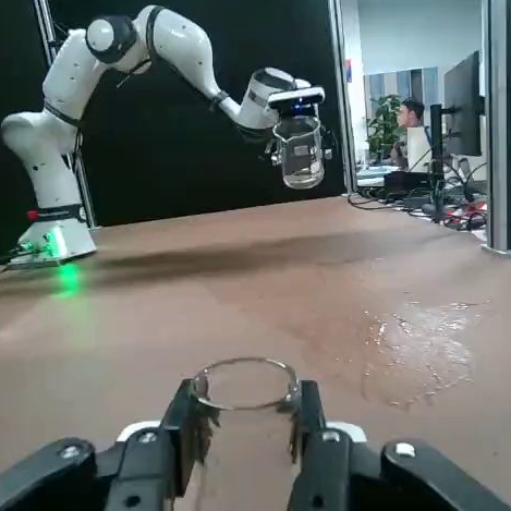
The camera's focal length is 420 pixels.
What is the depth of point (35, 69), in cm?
150.9
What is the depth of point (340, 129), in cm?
183.9
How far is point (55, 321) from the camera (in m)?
0.67
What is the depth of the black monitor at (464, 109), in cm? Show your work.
Real size ~ 31.4 cm
Opposite edges: (464, 60), (464, 155)
Size in pixels = 155 - 60 = 95 px
Distance = focal length * real size / size in pixels = 420 * 31.4 / 95 = 138.8 cm
